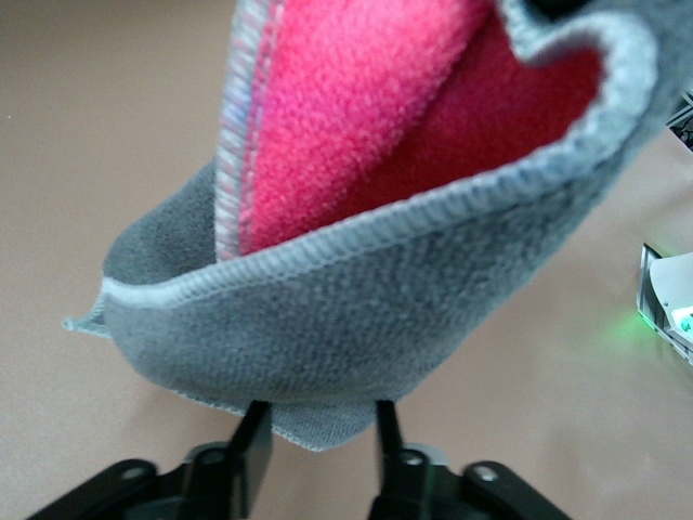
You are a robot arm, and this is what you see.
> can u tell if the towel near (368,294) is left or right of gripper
Right, no doubt.
